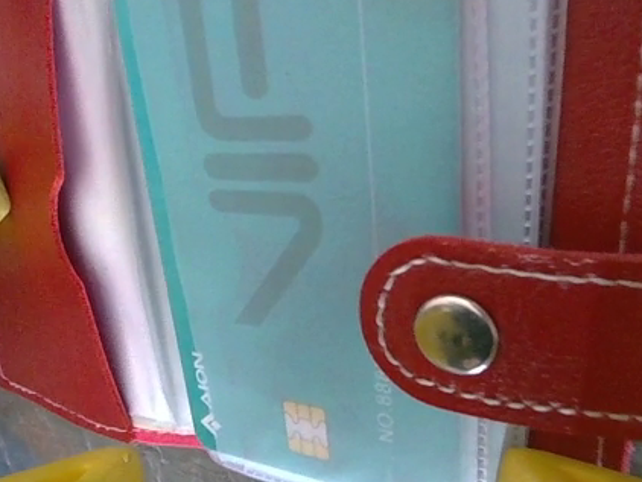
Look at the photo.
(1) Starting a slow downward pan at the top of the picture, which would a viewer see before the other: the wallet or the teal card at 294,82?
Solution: The teal card
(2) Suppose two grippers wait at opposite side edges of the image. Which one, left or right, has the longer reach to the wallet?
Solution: Left
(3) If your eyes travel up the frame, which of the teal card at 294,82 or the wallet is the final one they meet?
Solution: The teal card
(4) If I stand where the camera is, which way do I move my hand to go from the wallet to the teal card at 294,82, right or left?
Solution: Left
